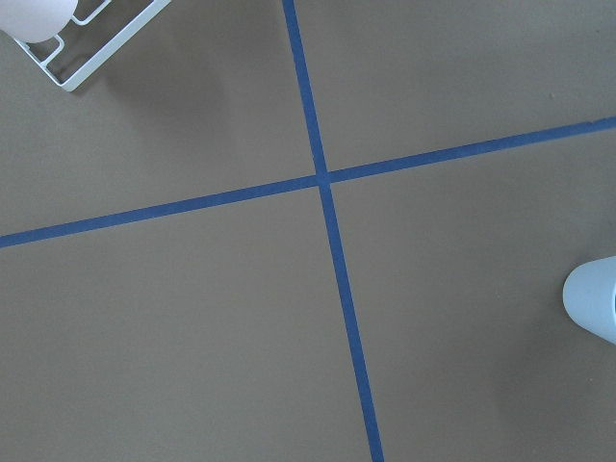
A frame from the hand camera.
What's the length of the vector from the surface at (x=64, y=120) to the surface at (x=519, y=269)?
(A) 0.88 meters
(B) 1.29 meters
(C) 0.41 meters
(D) 0.60 meters
C
From the camera, how far is the surface at (x=64, y=120)?
(A) 0.18 meters
(B) 0.86 meters
(C) 0.39 meters
C
How far back from the lens is the surface at (x=381, y=213)?
(A) 0.38 meters
(B) 0.67 meters
(C) 1.17 meters
A
depth from camera for the surface at (x=23, y=254)
(A) 1.51 meters
(B) 0.20 meters
(C) 0.76 meters
(D) 0.39 meters
D
What distance separates the surface at (x=100, y=145) from the camera?
(A) 0.22 meters
(B) 0.39 meters
(C) 0.12 meters
(D) 0.69 meters
B
